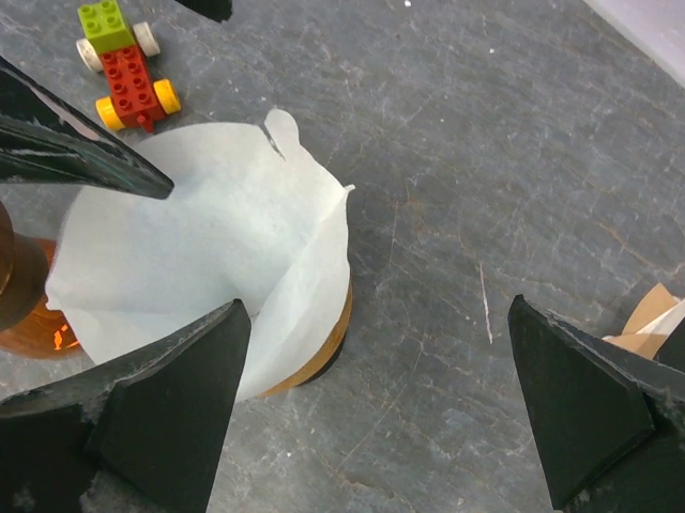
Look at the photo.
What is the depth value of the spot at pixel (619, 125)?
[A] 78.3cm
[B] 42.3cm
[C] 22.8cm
B
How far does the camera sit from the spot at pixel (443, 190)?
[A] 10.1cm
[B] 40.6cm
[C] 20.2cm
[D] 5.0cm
B
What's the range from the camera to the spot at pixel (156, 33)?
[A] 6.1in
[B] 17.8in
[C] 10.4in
B
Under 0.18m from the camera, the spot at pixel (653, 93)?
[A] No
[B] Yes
A
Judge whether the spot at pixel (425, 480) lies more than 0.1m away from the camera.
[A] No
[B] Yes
B
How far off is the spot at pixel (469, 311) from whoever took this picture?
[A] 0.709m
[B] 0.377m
B
